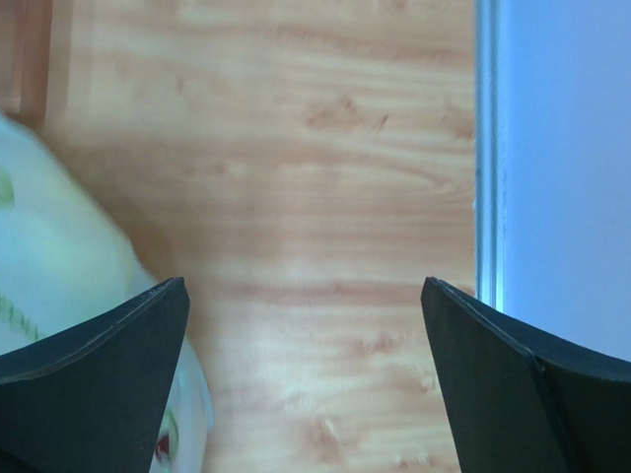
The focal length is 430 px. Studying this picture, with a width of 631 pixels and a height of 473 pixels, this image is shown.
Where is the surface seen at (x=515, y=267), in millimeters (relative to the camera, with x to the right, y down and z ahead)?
(216, 34, 463)

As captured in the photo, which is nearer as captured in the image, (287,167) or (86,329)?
(86,329)

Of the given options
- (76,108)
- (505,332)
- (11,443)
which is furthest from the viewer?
(76,108)

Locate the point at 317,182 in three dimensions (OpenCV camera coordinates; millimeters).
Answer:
(2, -52, 415)

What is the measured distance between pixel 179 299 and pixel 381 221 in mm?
312

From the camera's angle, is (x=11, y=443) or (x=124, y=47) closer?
(x=11, y=443)

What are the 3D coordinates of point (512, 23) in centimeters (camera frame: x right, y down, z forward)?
(21.9, -23.7, 47.2)

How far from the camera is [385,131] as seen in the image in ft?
1.420

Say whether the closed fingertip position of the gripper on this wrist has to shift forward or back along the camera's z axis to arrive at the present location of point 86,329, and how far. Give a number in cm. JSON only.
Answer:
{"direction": "back", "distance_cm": 5.5}

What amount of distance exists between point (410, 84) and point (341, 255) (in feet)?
0.633

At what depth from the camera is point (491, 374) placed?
0.094m

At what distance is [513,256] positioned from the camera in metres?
0.464

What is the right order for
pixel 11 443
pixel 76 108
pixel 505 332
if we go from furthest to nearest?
pixel 76 108, pixel 505 332, pixel 11 443

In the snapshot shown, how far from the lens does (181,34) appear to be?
39.2 centimetres

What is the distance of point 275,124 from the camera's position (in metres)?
0.408

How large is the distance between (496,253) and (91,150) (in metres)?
0.415

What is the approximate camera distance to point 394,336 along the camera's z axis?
42.6 cm

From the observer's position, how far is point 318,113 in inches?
16.45

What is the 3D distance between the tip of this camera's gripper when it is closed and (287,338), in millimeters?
266

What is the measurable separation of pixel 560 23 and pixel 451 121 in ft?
0.449

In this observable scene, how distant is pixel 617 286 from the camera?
1.189ft

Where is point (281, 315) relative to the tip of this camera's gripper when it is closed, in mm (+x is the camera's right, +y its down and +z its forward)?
(-28, 58, 253)

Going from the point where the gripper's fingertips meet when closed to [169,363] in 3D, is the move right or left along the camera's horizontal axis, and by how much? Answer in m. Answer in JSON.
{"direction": "left", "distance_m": 0.041}

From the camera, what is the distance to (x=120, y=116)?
0.376 m

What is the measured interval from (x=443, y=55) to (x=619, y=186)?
0.697 ft

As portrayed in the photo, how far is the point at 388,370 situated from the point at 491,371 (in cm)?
34.7

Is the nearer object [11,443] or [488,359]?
[11,443]
